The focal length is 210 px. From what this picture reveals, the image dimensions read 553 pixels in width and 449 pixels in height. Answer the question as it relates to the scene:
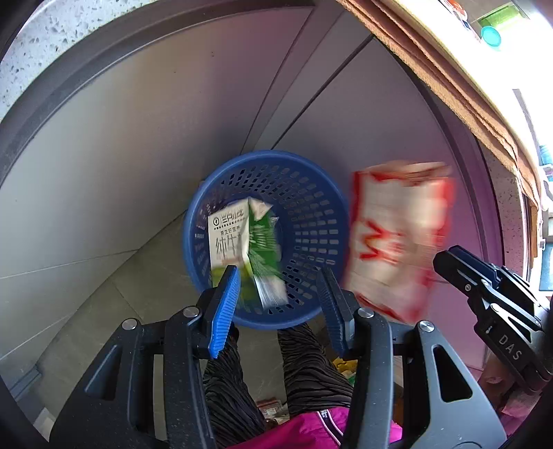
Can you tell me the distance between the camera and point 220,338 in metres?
0.08

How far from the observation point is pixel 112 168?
0.17 metres

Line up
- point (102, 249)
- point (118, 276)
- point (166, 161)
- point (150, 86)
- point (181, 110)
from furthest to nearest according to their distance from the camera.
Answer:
1. point (118, 276)
2. point (102, 249)
3. point (166, 161)
4. point (181, 110)
5. point (150, 86)

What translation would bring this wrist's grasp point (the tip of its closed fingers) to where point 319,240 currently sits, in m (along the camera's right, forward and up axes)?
(0.075, 0.244, -0.003)

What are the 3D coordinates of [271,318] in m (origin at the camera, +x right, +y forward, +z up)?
(-0.008, 0.290, -0.145)

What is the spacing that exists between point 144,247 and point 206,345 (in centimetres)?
68.8

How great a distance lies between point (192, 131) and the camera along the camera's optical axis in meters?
0.24

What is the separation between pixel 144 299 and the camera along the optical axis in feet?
1.98

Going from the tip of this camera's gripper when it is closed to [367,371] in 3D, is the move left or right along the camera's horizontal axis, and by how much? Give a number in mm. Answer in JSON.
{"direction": "right", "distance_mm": 27}

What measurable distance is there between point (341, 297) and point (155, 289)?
722mm

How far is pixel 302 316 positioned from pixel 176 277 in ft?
1.73

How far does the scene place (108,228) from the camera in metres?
0.27

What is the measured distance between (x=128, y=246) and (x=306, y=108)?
51.6 centimetres

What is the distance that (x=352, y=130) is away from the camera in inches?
9.93

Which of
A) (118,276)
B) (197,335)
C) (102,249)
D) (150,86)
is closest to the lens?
(197,335)

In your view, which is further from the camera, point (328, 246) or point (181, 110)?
point (328, 246)

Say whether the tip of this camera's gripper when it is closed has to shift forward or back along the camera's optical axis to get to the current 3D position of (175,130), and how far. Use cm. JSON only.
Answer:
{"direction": "forward", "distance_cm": 7.7}

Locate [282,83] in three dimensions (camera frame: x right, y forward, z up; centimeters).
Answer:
(0.8, 26.5, 19.8)

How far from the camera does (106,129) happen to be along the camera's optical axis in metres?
0.12

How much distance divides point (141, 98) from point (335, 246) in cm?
32.8

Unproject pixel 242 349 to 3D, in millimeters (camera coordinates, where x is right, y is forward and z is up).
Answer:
(-138, 722, -515)

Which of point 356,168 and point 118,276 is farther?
point 118,276

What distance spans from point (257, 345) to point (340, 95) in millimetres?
854

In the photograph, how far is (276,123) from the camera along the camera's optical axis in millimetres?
374

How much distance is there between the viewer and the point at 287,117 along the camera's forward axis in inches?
13.36

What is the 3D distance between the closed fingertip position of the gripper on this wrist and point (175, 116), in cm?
18.3

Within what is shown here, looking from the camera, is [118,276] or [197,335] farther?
[118,276]
